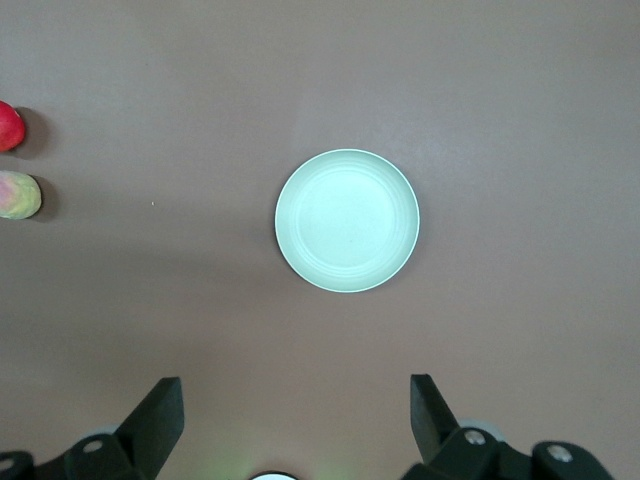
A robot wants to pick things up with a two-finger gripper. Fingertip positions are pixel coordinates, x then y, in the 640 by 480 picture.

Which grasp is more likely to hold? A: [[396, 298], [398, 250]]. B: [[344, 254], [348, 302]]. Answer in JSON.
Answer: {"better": "B", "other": "finger_hits_object"}

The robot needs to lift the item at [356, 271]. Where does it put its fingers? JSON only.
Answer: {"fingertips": [[337, 251], [353, 302]]}

